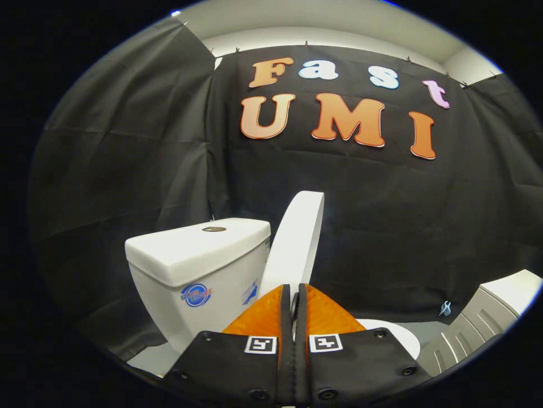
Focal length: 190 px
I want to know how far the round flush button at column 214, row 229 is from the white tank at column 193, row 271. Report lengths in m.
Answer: 0.153
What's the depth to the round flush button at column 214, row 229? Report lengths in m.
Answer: 0.361
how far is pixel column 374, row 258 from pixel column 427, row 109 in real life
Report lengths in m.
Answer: 1.133
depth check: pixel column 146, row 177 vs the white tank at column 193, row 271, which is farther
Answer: pixel column 146, row 177
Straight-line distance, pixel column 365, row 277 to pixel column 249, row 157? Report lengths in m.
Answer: 1.063
